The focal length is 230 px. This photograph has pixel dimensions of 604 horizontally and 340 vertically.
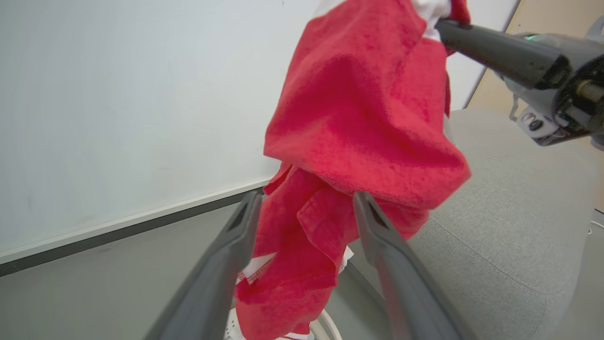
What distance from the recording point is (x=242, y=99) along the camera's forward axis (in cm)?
64.6

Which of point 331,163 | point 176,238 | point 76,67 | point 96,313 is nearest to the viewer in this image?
point 331,163

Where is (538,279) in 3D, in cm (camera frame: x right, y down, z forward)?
(36.2, 15.4, 33.6)

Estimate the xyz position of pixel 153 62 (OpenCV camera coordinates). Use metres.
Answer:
(-0.326, -0.255, 0.485)

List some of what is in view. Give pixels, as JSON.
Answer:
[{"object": "hanging cloth", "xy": [358, 108]}]

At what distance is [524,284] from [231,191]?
0.751 metres

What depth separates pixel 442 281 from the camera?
0.389 metres

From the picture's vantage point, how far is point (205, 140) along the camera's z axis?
649 mm

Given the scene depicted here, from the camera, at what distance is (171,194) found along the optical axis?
26.67 inches

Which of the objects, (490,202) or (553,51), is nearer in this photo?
(553,51)

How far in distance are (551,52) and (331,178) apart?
14.7cm

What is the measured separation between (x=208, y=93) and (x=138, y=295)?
533 millimetres

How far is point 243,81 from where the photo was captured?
62.1cm

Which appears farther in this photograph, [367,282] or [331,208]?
[367,282]

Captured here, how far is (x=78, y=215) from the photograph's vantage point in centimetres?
55.8

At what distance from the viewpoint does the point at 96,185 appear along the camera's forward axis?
0.547m

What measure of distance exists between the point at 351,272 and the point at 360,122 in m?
0.580

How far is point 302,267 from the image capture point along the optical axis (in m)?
0.152
